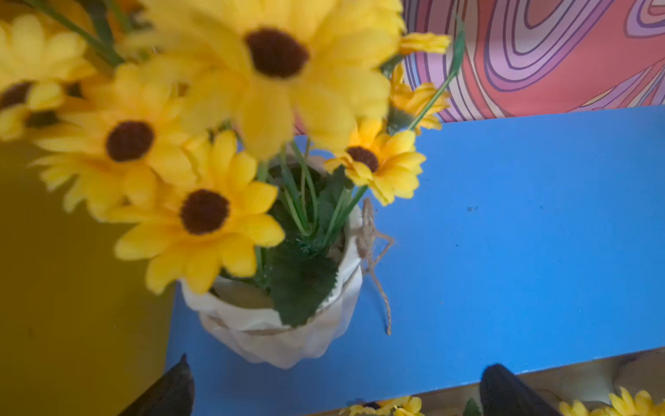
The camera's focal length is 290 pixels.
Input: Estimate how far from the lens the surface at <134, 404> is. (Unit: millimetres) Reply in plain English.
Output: From where the picture was taken, the surface at <134, 404> is about 73 mm away.
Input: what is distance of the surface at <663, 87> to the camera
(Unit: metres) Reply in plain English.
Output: Seen from the camera, the surface at <663, 87> lies at a depth of 0.537 m.
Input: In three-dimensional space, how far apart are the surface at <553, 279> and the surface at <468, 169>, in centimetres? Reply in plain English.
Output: Taking depth into account, the surface at <553, 279> and the surface at <468, 169> are 9.9 cm apart.
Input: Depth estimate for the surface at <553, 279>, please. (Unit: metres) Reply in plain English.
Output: From where the picture was taken, the surface at <553, 279> is about 0.199 m away.
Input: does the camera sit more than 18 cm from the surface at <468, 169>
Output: yes
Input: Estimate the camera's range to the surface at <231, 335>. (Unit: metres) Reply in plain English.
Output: The depth of the surface at <231, 335> is 0.120 m.
